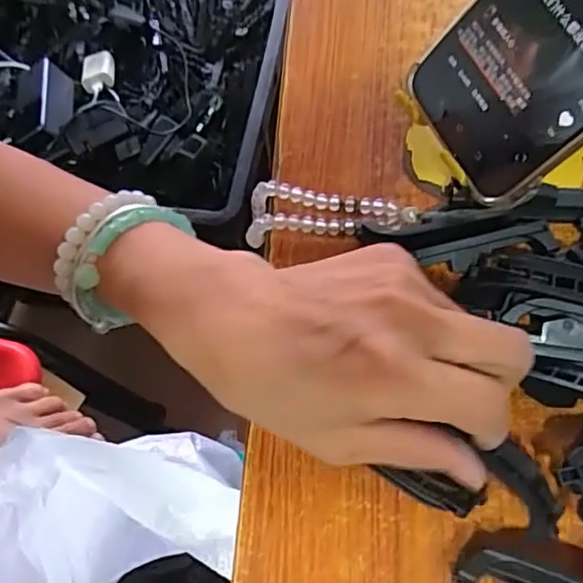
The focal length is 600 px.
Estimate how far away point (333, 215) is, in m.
0.298
